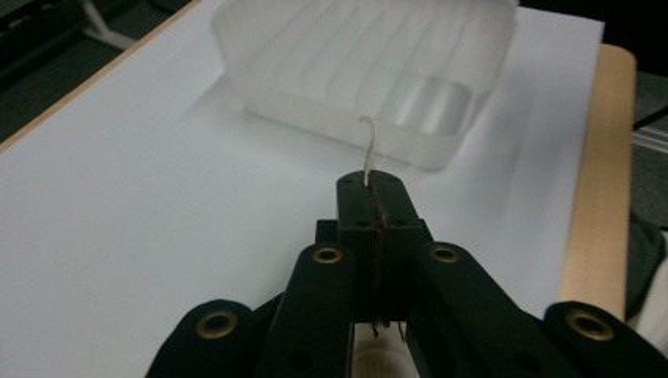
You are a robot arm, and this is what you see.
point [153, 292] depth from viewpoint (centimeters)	24.8
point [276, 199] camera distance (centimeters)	28.7
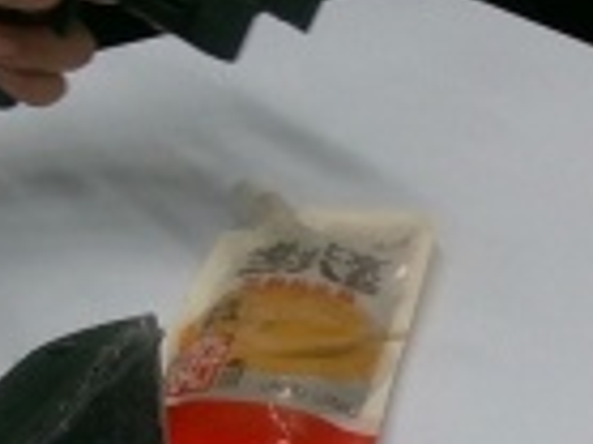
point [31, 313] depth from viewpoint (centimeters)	39.5
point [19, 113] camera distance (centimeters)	56.2
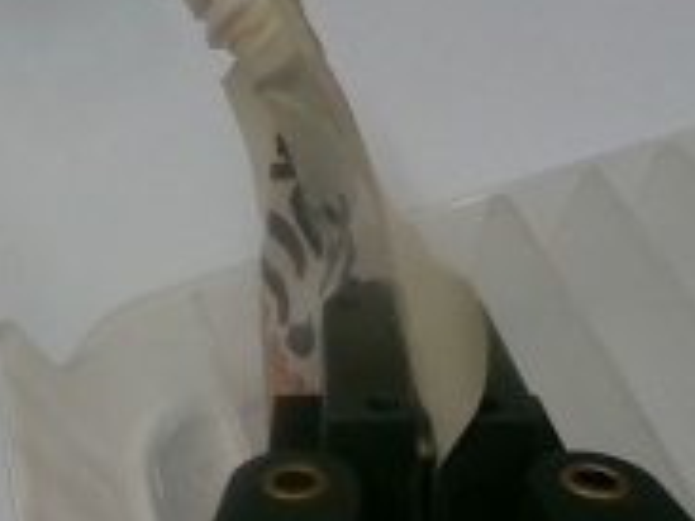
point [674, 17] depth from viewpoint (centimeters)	34.1
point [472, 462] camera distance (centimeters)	8.1
